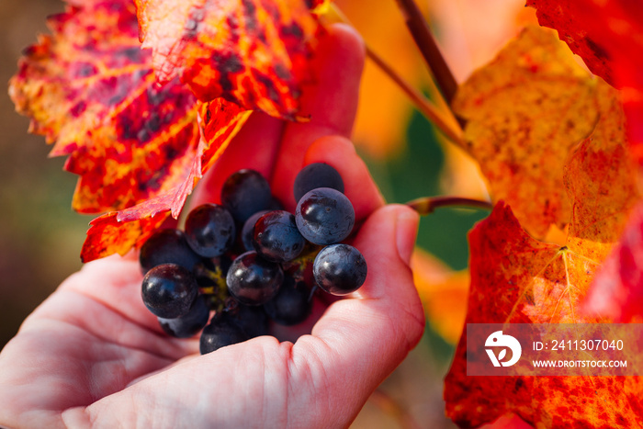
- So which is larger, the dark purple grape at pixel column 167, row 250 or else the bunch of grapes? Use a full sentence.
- If the dark purple grape at pixel column 167, row 250 and the bunch of grapes were placed side by side, the bigger would be the bunch of grapes.
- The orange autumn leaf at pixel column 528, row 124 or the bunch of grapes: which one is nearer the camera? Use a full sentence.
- Comparing the orange autumn leaf at pixel column 528, row 124 with the bunch of grapes, the nearer to the camera is the bunch of grapes.
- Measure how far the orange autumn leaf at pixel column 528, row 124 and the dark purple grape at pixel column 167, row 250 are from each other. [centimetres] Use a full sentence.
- The Euclidean distance from the orange autumn leaf at pixel column 528, row 124 to the dark purple grape at pixel column 167, row 250 measures 10 centimetres.
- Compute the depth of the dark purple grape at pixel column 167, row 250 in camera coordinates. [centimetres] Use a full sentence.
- Measured from the camera, the dark purple grape at pixel column 167, row 250 is 14 centimetres away.
